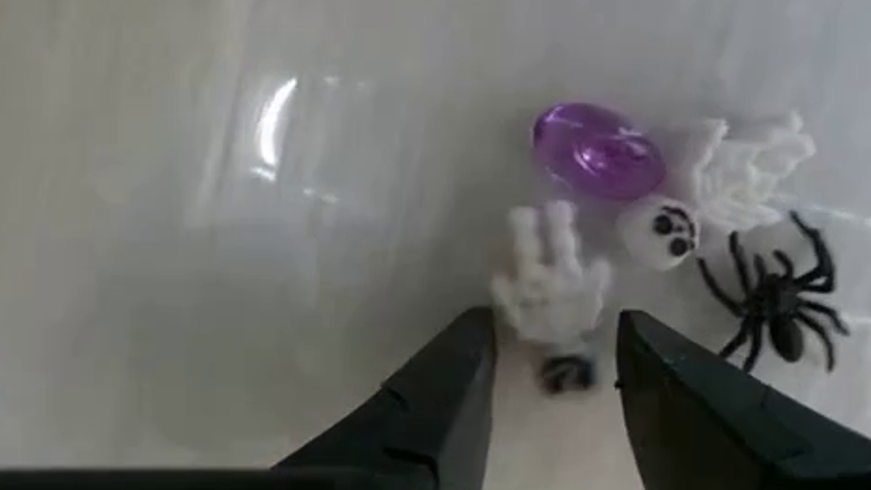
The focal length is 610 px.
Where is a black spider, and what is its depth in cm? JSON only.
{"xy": [771, 305], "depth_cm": 10.9}
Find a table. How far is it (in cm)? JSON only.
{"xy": [139, 283], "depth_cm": 9.8}
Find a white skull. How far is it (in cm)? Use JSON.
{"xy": [668, 229], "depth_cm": 9.8}
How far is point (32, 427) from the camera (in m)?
0.099
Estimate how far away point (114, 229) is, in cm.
9.7
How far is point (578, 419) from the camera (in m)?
0.111
